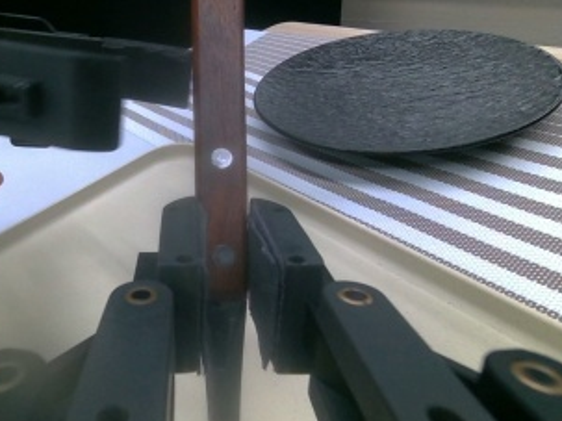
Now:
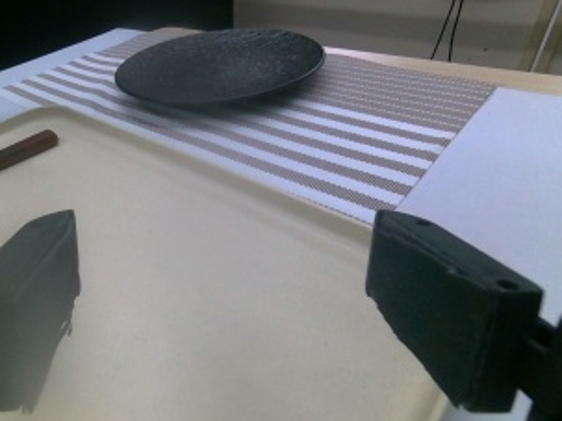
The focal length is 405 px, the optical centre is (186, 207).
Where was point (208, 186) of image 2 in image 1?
[433, 296]
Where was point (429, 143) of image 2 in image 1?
out of view
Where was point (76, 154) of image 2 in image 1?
hidden
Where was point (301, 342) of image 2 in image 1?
out of view
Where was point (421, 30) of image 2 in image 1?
out of view
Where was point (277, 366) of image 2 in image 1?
out of view
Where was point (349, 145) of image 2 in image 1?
out of view
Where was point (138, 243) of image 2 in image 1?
hidden
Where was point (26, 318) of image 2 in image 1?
on the gripper
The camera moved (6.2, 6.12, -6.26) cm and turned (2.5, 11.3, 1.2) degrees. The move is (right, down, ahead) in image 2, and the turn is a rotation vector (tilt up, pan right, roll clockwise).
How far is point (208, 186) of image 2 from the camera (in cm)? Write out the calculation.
In image 1: (433, 296)
Lens distortion: small
Without the rotation = (433, 296) rotated by (-2.5, -11.3, -1.2) degrees = (338, 302)
Shift in x = 338 - 208 = 130 px
Pixels from centre = 338 - 186 = 152 px
Depth = (focal length * move right - pixels from centre * move ahead) / shift = (405 * 6.2 - 152 * (-6.26)) / 130 = (2511 - (-951.52)) / 130 = 3462.52 / 130 = 26.6 cm
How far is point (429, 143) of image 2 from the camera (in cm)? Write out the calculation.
In image 1: out of view, so can't triangulate
Depth by eye: about 27.8 cm
